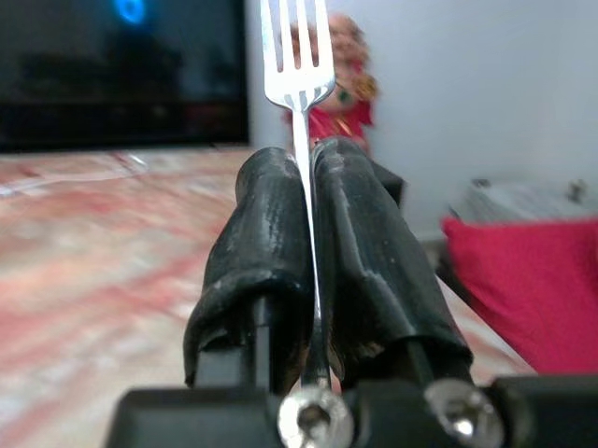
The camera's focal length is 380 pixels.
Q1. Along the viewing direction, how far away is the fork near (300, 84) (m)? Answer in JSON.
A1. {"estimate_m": 0.112}

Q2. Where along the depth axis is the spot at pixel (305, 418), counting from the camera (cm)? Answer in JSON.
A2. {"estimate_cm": 5.7}

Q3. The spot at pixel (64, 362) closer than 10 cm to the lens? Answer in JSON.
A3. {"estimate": false}

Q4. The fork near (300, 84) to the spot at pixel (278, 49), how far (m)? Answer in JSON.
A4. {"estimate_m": 0.017}

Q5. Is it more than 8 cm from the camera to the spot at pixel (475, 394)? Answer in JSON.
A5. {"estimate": false}

